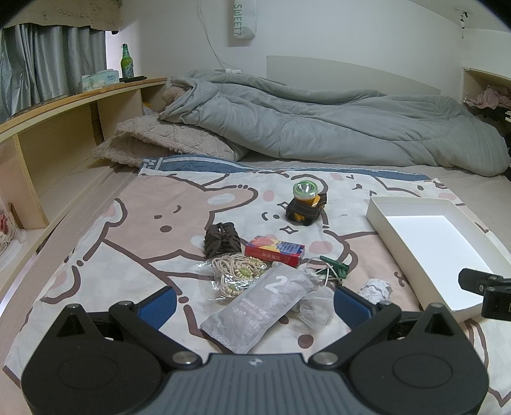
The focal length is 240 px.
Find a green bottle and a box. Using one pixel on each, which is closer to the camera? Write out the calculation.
Green bottle: at (126, 62), depth ≈ 89.7 cm
Box: at (263, 248), depth ≈ 37.8 cm
Comparison: 37.8 < 89.7
Closer: box
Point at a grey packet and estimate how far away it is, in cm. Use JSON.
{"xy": [242, 323], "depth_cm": 26.4}
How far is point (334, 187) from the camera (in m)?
0.590
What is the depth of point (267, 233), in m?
0.465
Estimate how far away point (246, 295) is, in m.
0.301
